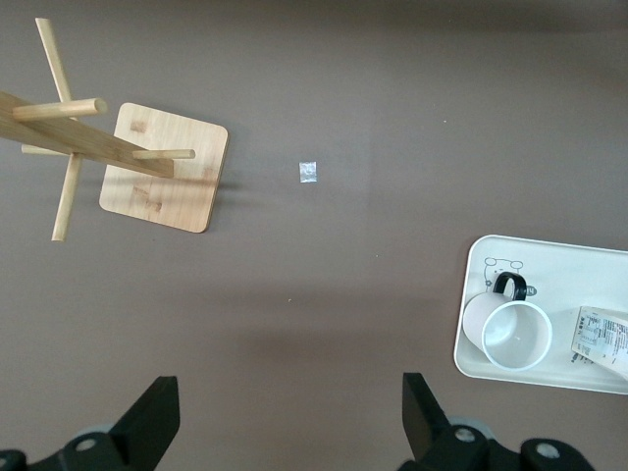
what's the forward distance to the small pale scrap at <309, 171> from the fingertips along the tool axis Approximately 411 mm.
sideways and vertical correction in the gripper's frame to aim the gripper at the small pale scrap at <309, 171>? Left: 1 mm and up: 128 mm.
